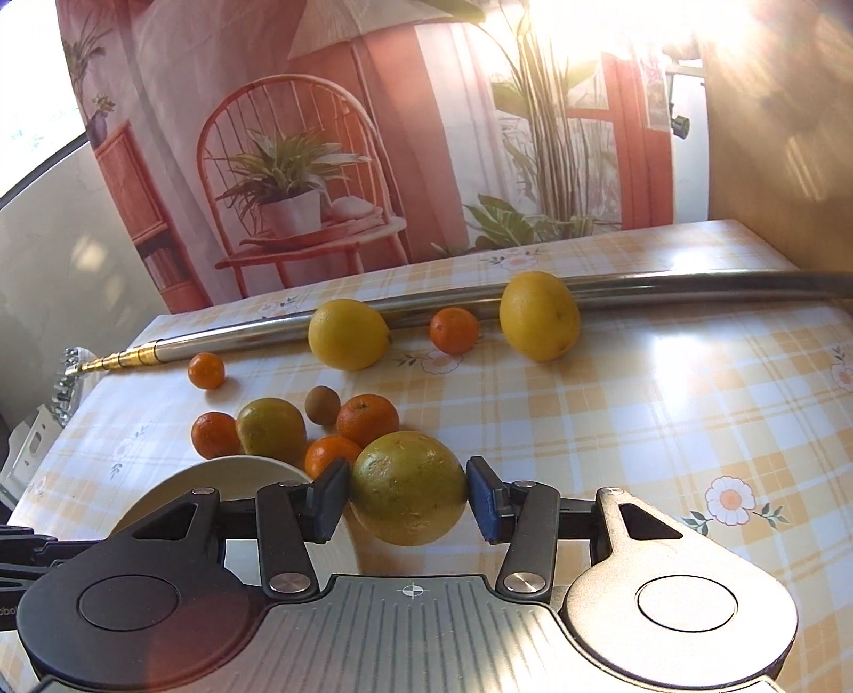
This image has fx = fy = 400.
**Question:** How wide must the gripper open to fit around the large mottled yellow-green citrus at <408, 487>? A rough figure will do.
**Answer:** 4 cm.

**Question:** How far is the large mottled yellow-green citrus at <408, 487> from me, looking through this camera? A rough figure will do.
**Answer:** 12 cm.

